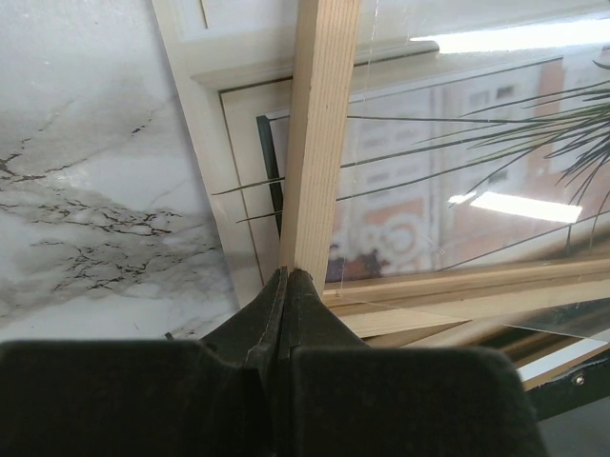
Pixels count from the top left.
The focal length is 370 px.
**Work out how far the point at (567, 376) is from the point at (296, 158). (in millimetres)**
about 323 mm

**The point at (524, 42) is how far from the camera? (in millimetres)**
about 166 mm

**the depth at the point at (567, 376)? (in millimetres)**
about 315 mm

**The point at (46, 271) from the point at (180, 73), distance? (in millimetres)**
about 92 mm

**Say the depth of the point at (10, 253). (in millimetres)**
about 136 mm

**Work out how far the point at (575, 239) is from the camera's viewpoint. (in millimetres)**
about 234 mm

